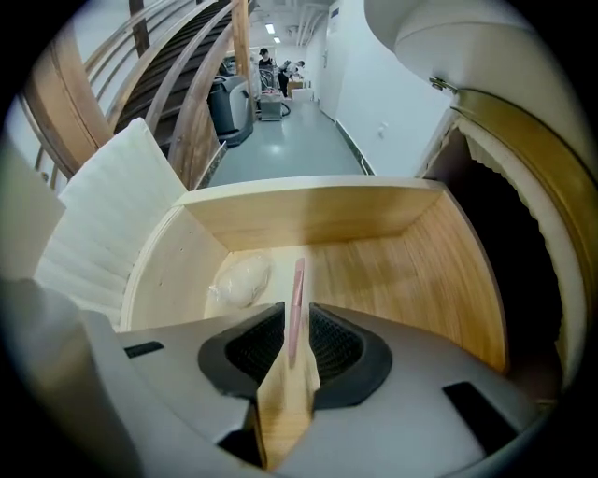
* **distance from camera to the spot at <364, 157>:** 43.6in
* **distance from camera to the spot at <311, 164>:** 47.0in
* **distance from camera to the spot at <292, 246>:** 7.5in
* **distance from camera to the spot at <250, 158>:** 48.2in
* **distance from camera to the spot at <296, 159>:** 48.6in
